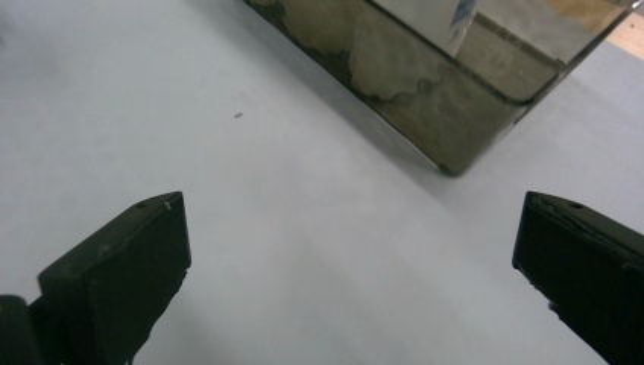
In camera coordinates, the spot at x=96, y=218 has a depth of 19.9 cm.
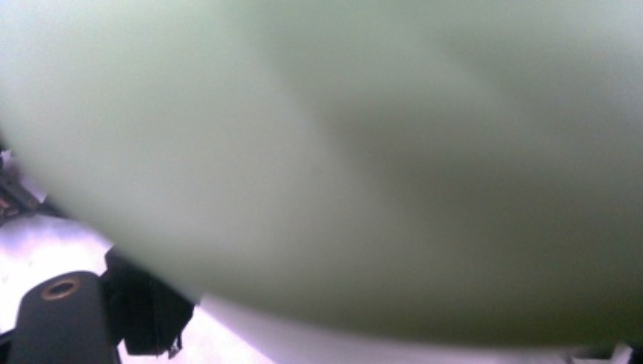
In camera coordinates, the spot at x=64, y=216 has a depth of 30.5 cm.
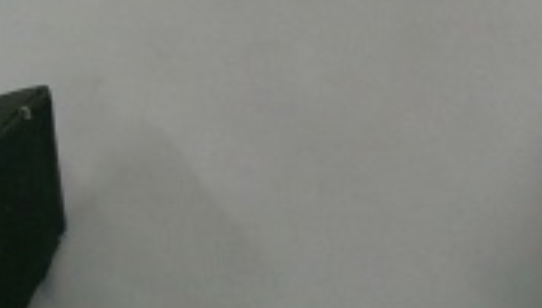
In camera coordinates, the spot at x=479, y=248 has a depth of 9.9 cm.
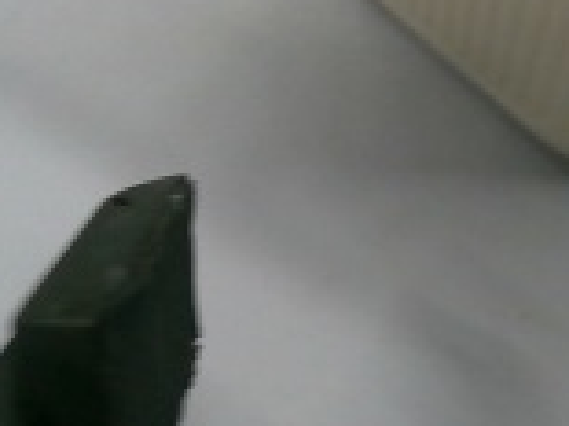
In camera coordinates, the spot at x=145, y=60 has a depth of 17.2 cm.
